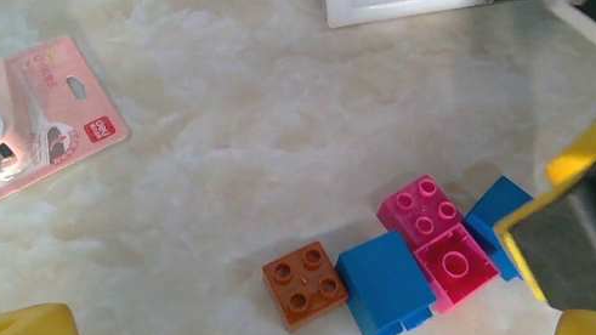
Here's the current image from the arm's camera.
Sweeping your gaze up the frame from its lower edge, which would you notice first, the blue plastic brick at [390, 294] or the pink square plastic brick at [418, 211]? Return JSON.
Answer: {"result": "the blue plastic brick"}
If the small orange plastic brick at [304, 284] and the pink square plastic brick at [418, 211] were packed in a box in reverse order from how the photo shows them, which side would the pink square plastic brick at [418, 211] be on, left or right? Return JSON.
Answer: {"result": "left"}
If a detector's box for the small orange plastic brick at [304, 284] landed squarely on the pink square plastic brick at [418, 211], is the box displaced to the right or left of where it belongs? Return JSON.
Answer: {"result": "right"}
If this photo were flipped vertically, which side would the blue plastic brick at [390, 294] be on, right or left? Return JSON.
Answer: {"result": "right"}
If the blue plastic brick at [390, 294] were pushed directly toward the centre of the photo, which way would it move in the image, right or left? Return JSON.
Answer: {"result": "left"}
